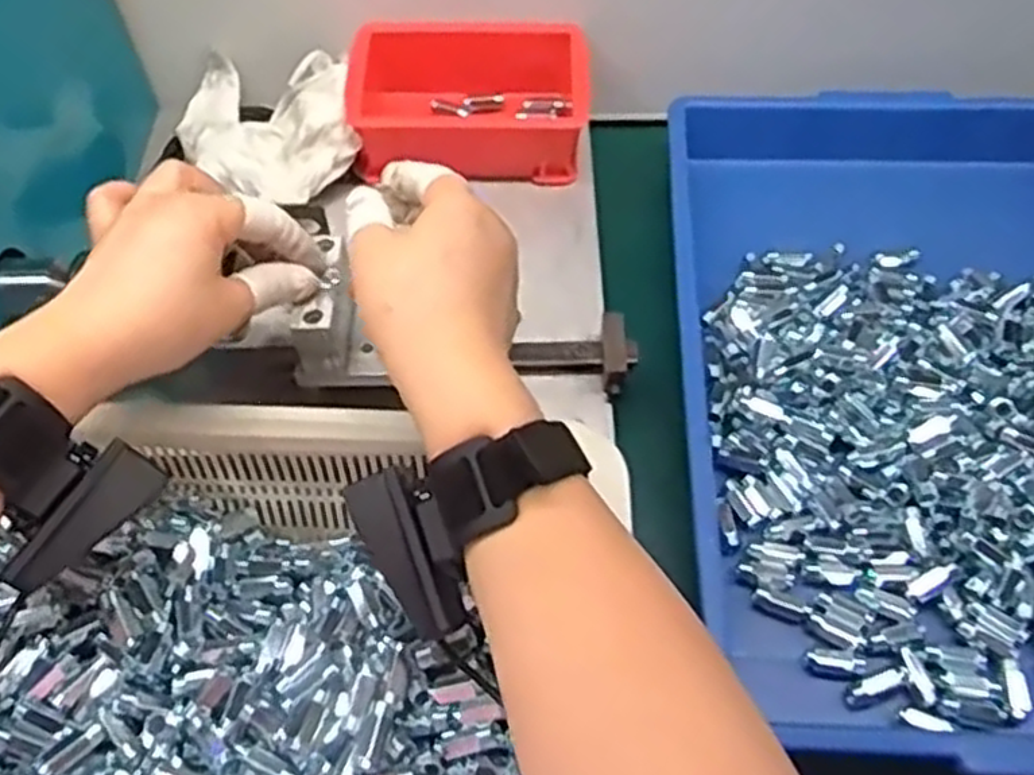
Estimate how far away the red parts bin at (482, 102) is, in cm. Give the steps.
Opposite edges: (344, 102), (590, 102)
True span ≈ 16.0 cm
Apparent span = 590 - 344 = 246 px
Focal length ≈ 910 px
Distance from the camera = focal length * true span / apparent span = 910 * 16.0 / 246 = 59.2 cm
